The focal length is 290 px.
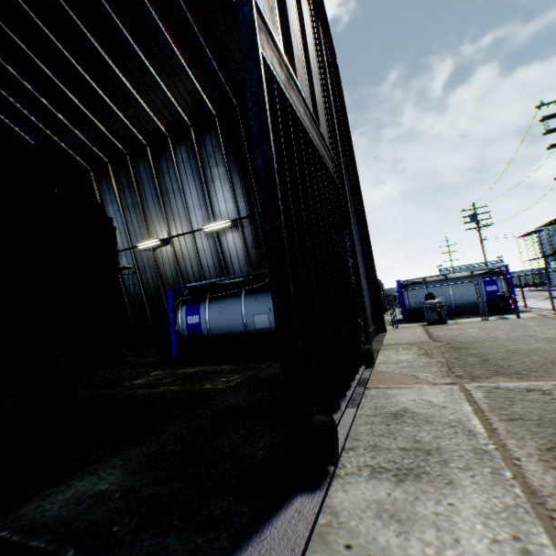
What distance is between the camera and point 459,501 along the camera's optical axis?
218cm

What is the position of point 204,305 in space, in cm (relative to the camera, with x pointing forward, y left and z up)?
(1145, 289, -105)

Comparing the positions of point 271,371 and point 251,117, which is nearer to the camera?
point 251,117

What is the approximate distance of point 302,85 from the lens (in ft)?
17.3

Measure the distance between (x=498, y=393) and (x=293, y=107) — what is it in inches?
195

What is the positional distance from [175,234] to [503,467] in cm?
1564

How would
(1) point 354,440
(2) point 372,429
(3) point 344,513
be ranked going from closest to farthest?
(3) point 344,513
(1) point 354,440
(2) point 372,429

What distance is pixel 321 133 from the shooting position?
6.09 meters

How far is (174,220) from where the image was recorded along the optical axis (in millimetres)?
15540

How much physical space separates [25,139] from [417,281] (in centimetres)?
2569

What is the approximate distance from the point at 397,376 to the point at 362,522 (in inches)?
155

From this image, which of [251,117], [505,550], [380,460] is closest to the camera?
[505,550]

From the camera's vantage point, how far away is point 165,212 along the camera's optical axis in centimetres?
1565

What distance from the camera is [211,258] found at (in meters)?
15.2

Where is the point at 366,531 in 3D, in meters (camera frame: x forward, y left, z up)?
(2.01, -0.60, -1.71)

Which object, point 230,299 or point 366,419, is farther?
point 230,299

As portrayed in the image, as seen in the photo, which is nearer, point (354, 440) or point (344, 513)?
point (344, 513)

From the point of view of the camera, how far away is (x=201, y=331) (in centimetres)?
1144

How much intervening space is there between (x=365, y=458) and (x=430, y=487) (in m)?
0.65

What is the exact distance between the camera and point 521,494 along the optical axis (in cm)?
218

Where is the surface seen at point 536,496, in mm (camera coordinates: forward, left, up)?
(2143, -1851, -1562)

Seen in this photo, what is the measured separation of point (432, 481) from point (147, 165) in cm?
1725

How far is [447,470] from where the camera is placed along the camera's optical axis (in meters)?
2.57
